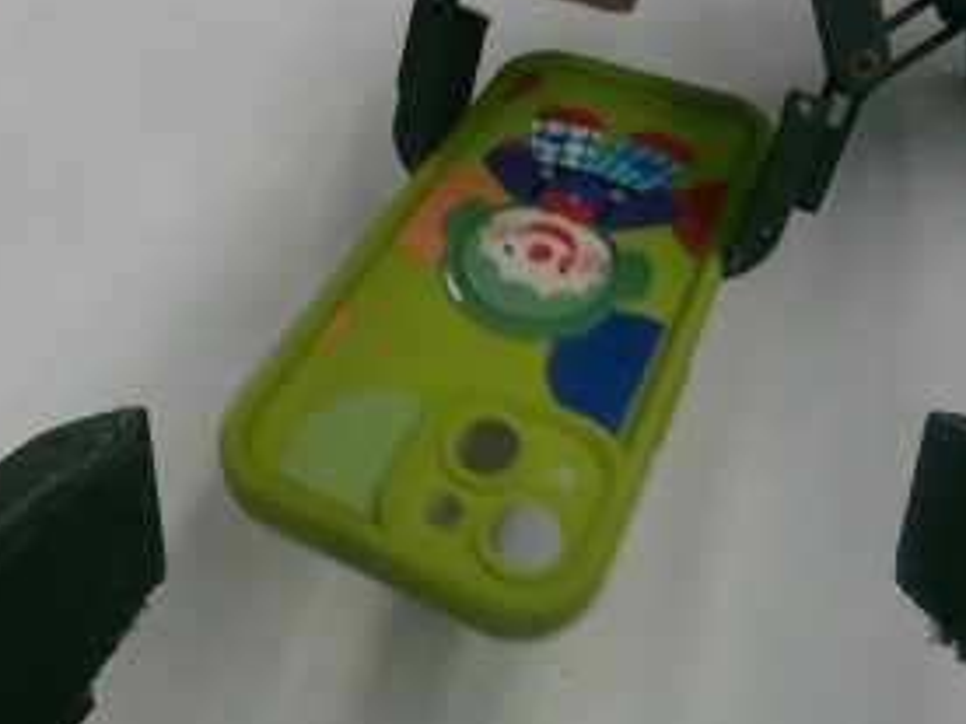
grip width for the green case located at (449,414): 7 cm
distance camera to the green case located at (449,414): 14 cm
